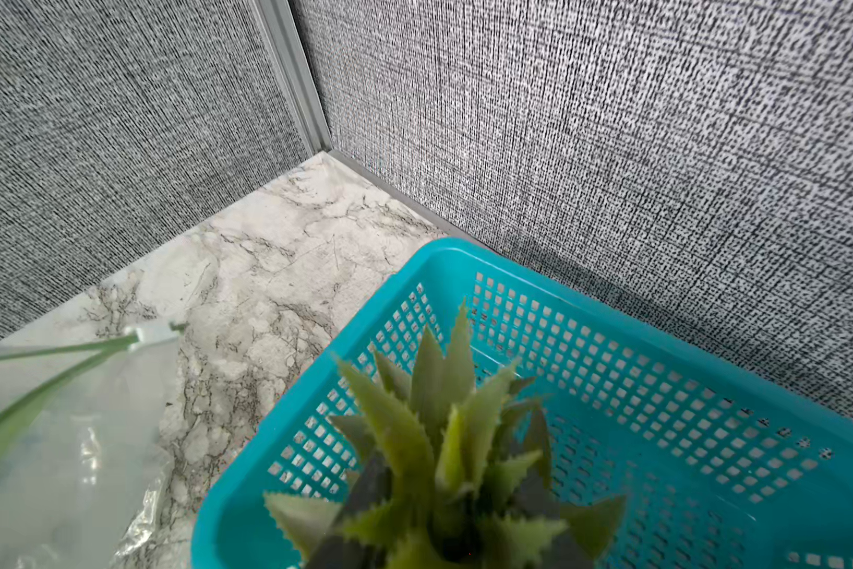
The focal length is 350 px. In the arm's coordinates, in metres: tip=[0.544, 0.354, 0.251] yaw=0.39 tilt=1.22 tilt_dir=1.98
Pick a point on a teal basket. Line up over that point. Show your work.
Teal basket: pixel (767, 492)
Going straight down, the gripper lands at: (462, 563)
Offset right in the image ≈ 0.217 m
Offset up in the image ≈ 0.034 m
Image right, in the arm's axes = (cos(yaw), sin(yaw)) = (cos(0.39), sin(0.39)) = (0.925, 0.380)
Image up, in the arm's axes = (-sin(yaw), cos(yaw)) = (-0.380, 0.925)
Move = offset right * image right + offset up * image up = 0.217 * (0.925, 0.380) + 0.034 * (-0.380, 0.925) = (0.188, 0.114) m
Goal = tip + move = (0.544, 0.354) + (0.188, 0.114) = (0.732, 0.468) m
Distance to move = sqrt(0.188^2 + 0.114^2) = 0.220 m
Lined up to begin with (within 0.02 m)? 0.220 >= 0.02, so no
